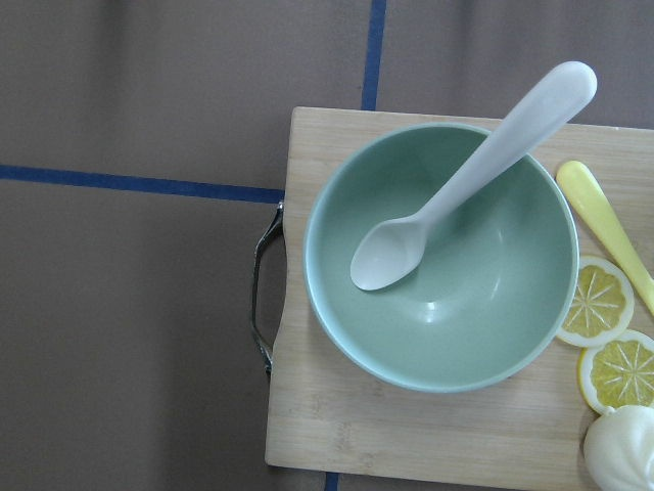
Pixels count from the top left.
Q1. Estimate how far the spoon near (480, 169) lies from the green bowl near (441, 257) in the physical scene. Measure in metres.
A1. ~0.071m

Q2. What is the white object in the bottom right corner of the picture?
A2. A rounded, bun-like object

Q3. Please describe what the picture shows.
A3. A pale green bowl holding a white spoon rests on a wooden board beside lemon slices, a yellow utensil handle and a white bun-like object, on a dark surface marked with blue lines.

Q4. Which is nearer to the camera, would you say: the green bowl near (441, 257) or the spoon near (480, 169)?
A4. the spoon

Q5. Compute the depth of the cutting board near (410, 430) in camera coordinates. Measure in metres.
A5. ~0.311m

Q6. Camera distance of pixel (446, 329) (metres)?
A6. ~0.275m

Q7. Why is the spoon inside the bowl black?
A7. It is white, not black.

